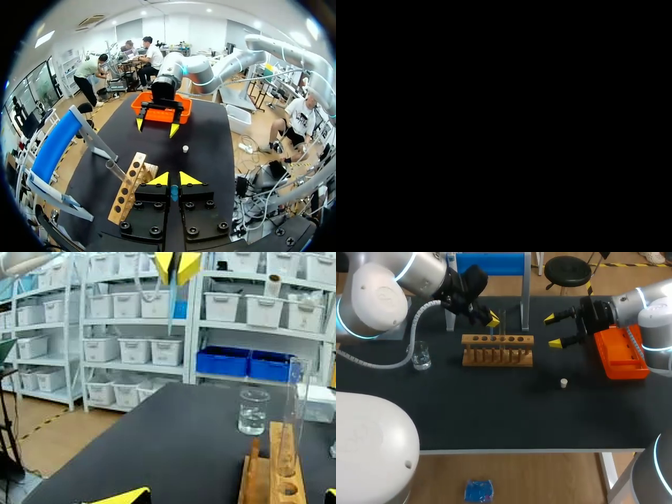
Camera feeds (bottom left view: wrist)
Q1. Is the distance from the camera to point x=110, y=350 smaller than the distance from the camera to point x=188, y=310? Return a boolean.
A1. false

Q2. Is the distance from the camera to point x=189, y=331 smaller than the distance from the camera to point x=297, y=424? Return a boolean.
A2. false

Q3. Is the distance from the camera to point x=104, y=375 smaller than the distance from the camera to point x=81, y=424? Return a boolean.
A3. false

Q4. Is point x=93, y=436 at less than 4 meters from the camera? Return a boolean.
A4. true

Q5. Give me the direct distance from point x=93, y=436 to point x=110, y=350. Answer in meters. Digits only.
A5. 0.84

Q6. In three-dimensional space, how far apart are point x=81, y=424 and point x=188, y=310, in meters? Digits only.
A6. 1.46

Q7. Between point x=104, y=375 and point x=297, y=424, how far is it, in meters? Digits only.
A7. 2.66

